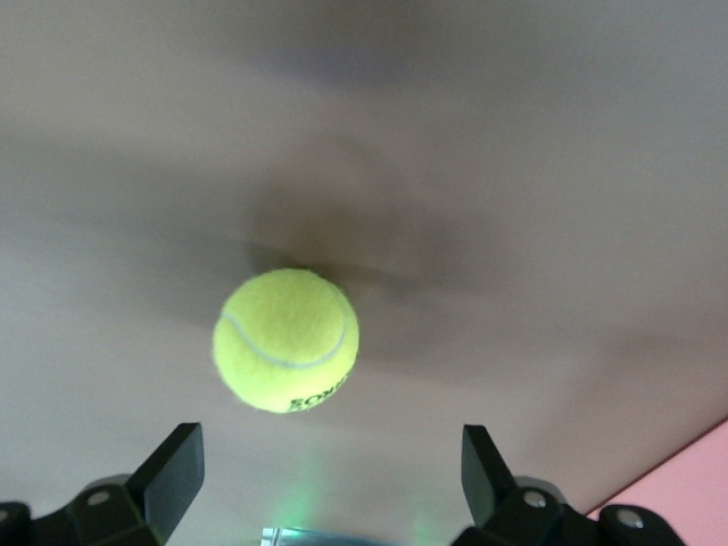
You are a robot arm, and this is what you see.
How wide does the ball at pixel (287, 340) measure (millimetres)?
66
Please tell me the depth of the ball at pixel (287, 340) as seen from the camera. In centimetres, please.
18.2
